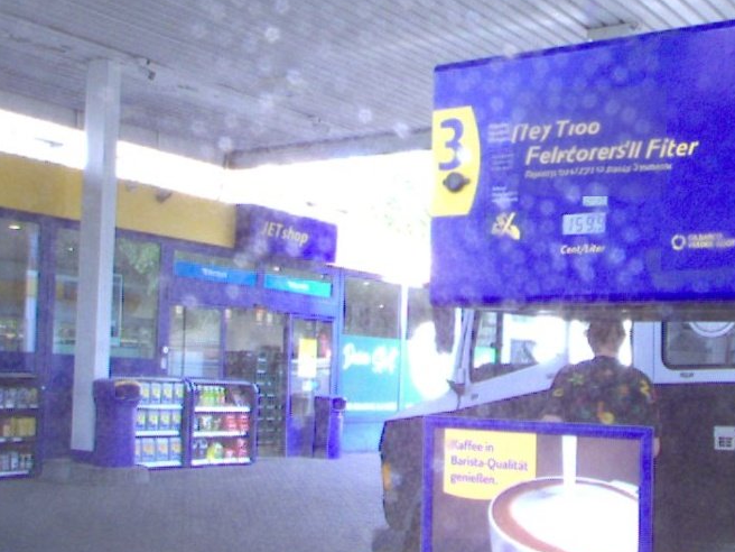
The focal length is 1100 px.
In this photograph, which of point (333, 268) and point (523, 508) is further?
point (333, 268)

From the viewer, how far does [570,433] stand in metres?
4.93

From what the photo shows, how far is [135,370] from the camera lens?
14.1 m

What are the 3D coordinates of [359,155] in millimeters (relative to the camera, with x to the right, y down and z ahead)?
(-113, -1704, 16540)

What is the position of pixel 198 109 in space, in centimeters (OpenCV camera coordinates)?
(-224, -213, 1501)

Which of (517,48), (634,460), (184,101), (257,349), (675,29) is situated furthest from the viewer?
(257,349)

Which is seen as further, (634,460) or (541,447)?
(541,447)

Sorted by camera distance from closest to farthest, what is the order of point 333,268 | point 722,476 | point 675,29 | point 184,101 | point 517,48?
point 675,29 → point 517,48 → point 722,476 → point 184,101 → point 333,268

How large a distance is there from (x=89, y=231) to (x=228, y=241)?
3.00m

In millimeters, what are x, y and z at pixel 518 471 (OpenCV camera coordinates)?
(782, 975, 5626)

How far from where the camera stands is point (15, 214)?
12.7 metres

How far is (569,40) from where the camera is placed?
4.65 ft

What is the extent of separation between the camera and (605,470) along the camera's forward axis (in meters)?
4.84

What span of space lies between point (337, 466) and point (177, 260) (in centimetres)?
359

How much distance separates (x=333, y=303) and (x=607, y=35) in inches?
635

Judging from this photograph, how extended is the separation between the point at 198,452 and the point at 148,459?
0.91 m

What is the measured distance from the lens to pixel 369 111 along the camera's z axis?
14727 millimetres

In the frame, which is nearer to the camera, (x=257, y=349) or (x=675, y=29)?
(x=675, y=29)

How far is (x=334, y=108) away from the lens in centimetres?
1453

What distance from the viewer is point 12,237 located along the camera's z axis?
1515 cm

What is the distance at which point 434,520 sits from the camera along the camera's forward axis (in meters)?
6.81

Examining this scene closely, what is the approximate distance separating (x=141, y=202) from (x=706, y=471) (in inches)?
399

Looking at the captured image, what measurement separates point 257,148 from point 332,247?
6.48 feet
